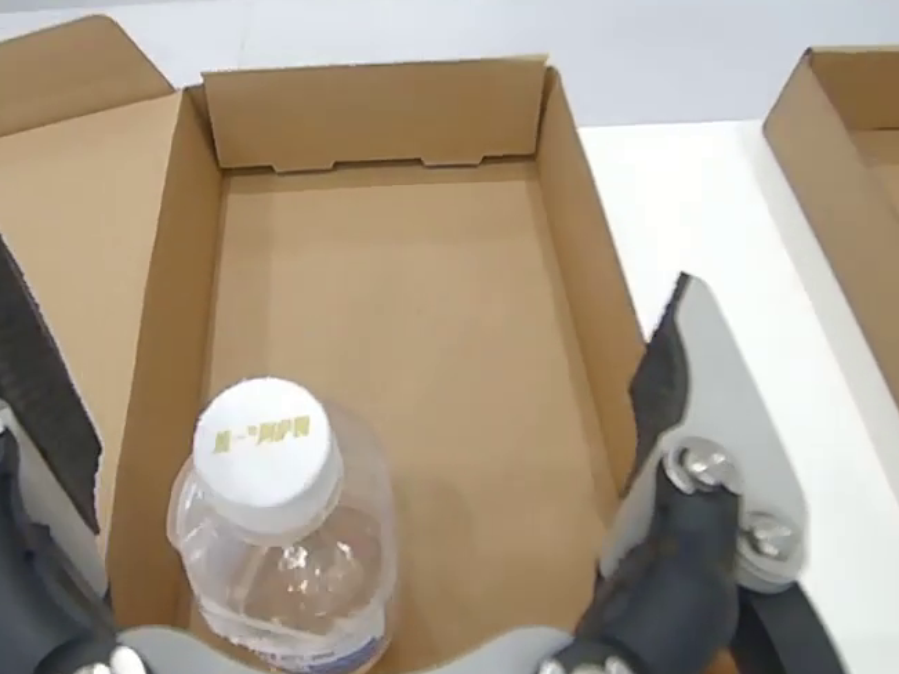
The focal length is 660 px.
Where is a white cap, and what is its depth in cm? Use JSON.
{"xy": [264, 444], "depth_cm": 14.4}
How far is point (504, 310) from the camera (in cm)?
36.4
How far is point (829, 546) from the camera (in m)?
0.29
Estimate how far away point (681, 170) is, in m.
0.42
